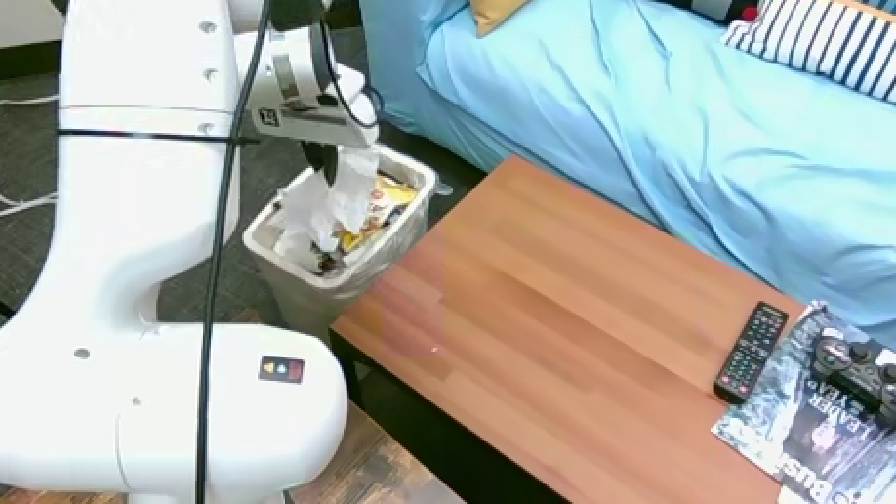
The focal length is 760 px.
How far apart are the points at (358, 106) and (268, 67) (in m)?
0.18
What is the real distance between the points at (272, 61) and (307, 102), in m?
0.14
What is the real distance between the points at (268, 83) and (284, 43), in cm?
5.1
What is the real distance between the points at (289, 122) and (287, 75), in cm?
20.9
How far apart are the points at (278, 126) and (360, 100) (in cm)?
15.2
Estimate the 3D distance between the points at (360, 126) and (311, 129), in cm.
9.2
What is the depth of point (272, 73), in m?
0.93
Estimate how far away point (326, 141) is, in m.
1.15
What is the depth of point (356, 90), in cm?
107.2
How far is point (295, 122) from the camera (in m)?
1.14
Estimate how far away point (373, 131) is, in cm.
111.4
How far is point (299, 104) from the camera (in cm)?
107.3
